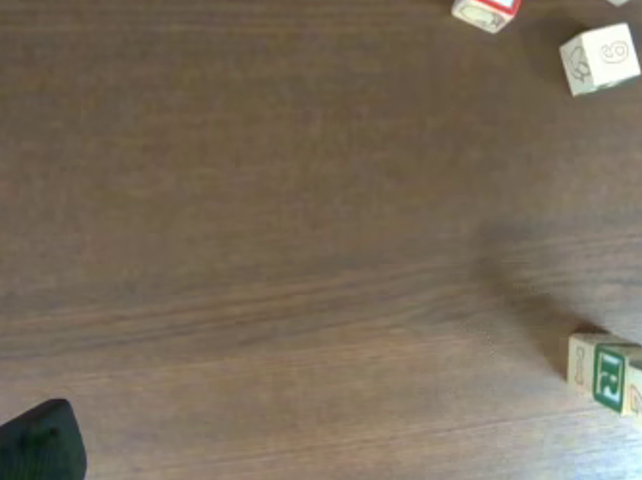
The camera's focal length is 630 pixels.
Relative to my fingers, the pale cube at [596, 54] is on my right.
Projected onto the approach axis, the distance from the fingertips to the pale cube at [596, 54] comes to 279 millimeters.
